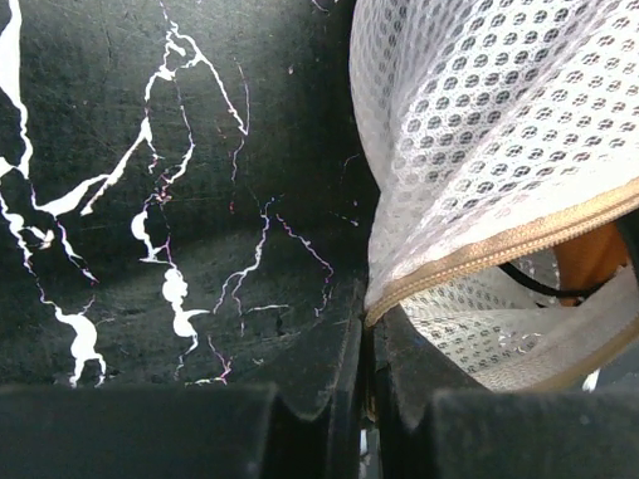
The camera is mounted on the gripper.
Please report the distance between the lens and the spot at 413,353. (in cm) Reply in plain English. The distance from the camera to the spot at 413,353 is 9.2 centimeters.
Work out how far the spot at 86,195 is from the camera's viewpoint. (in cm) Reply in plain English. The distance between the lens and the spot at 86,195 is 17.9 centimeters.
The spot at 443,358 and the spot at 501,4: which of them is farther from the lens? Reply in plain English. Ranking the spot at 443,358 and the spot at 501,4 by depth, the farther comes out as the spot at 501,4.
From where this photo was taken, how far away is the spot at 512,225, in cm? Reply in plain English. The estimated depth of the spot at 512,225 from the camera is 10.4 centimeters.
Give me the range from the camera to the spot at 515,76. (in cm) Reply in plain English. The spot at 515,76 lies at roughly 11.5 centimeters from the camera.
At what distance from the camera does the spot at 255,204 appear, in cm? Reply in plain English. The spot at 255,204 appears at a camera distance of 20.2 centimeters.
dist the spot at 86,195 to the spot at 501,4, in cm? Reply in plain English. The segment joining the spot at 86,195 and the spot at 501,4 has a length of 13.5 centimeters.
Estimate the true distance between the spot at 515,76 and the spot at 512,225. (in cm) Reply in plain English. The Euclidean distance from the spot at 515,76 to the spot at 512,225 measures 3.5 centimeters.
